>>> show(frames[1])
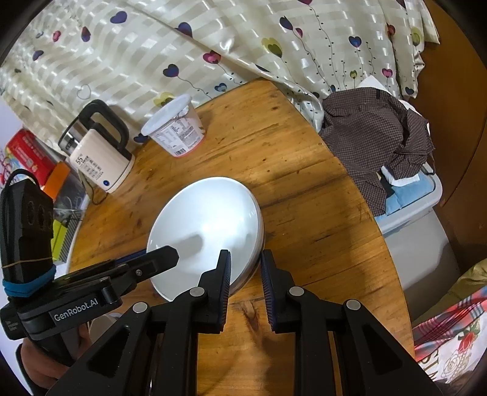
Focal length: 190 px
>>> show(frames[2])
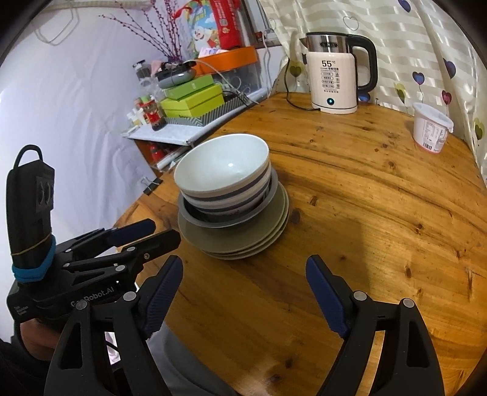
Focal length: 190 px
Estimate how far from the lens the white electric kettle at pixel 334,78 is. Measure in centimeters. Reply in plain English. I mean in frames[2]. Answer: About 35.3 centimeters from the camera.
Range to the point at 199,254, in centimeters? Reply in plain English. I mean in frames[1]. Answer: Roughly 17.8 centimeters from the viewpoint.
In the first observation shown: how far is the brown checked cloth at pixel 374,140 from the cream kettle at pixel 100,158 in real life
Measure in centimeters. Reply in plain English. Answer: I get 73.7 centimeters.
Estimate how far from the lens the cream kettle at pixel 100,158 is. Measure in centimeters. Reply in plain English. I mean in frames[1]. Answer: Approximately 37.9 centimeters.
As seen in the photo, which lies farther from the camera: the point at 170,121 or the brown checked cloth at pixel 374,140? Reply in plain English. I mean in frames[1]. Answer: Probably the brown checked cloth at pixel 374,140.
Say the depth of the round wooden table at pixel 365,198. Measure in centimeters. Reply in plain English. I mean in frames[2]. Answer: Close to 23.6 centimeters.
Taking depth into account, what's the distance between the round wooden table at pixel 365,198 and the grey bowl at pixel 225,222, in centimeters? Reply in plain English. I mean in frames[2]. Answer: Roughly 20.8 centimeters in a straight line.
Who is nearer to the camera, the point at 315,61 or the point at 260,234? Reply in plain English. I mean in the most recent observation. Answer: That would be the point at 260,234.
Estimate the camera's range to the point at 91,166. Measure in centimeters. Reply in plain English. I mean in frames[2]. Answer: Close to 82.3 centimeters.
